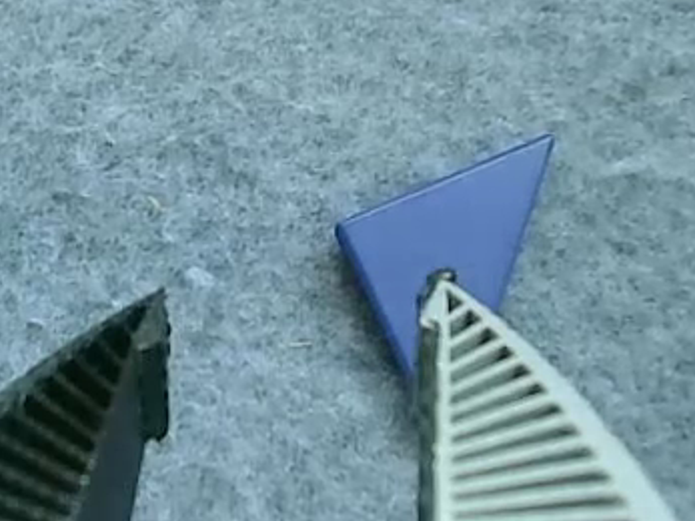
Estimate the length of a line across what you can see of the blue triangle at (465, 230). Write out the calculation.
True span ≈ 2.6 cm
Endpoints: (441, 180), (501, 302)
Span in pixels = √((501 − 441)² + (302 − 180)²) = 136 px
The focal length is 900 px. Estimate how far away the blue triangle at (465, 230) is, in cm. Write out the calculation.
Distance = focal length × true span ÷ span in pixels = 900 × 2.6 ÷ 136 = 17.2 cm
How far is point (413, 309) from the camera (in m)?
0.170
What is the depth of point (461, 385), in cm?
10.4
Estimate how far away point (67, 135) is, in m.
0.198
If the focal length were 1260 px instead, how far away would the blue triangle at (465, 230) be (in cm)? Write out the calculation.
Distance = focal length × true span ÷ span in pixels = 1260 × 2.6 ÷ 136 = 24.1 cm
